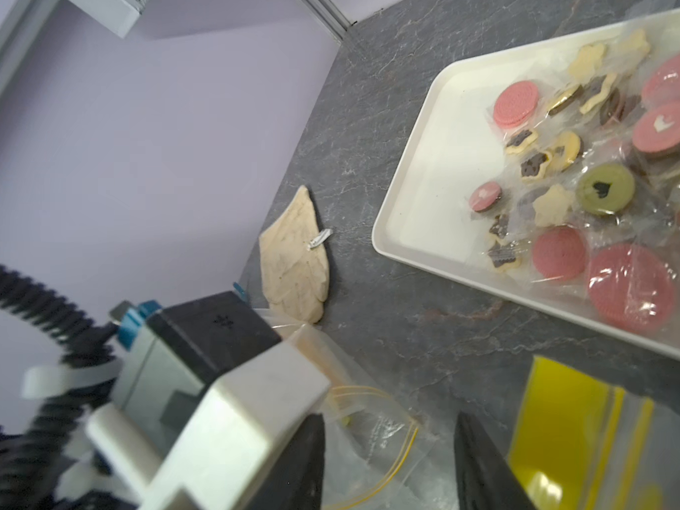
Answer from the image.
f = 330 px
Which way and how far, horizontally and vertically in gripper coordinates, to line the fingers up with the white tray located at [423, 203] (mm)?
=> Aligning the claw with the white tray located at [423, 203] in gripper coordinates takes 38 mm to the right and 37 mm down.
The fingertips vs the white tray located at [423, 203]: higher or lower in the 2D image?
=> The fingertips are lower in the 2D image.
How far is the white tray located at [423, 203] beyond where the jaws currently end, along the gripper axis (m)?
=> Roughly 0.285 m ahead of the tips.
